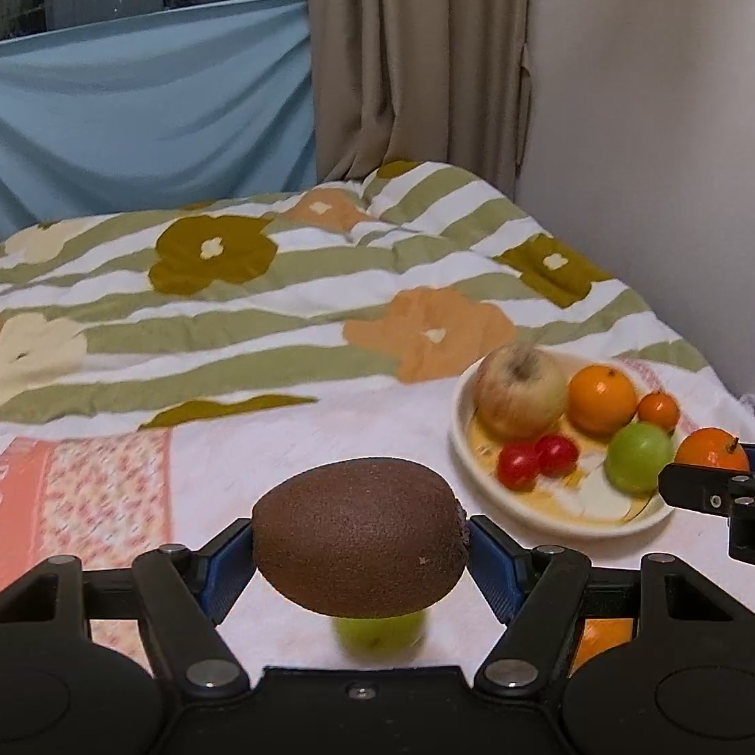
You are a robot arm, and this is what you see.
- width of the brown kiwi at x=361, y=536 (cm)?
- 6.1 cm or so.
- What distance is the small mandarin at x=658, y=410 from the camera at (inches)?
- 13.9 in from the camera.
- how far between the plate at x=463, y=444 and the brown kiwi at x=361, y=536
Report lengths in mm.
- About 230 mm apart.
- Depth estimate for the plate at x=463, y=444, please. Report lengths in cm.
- 34.8 cm from the camera.
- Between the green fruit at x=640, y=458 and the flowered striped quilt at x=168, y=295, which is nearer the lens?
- Pretty sure it's the green fruit.
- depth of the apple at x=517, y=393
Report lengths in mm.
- About 352 mm from the camera.
